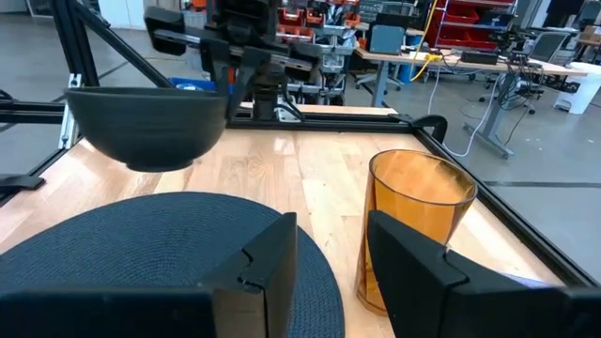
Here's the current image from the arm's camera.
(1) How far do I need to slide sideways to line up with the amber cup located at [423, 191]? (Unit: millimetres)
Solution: I need to move sideways to line up with the amber cup located at [423, 191], and the move is 107 millimetres right.
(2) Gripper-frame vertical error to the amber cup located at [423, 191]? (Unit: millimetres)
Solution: The gripper's vertical error to the amber cup located at [423, 191], expressed in its own frame, is 65 millimetres down.
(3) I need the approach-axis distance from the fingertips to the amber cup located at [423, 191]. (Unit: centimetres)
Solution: The remaining forward travel before the fingers are even with the amber cup located at [423, 191] is 17.2 centimetres.
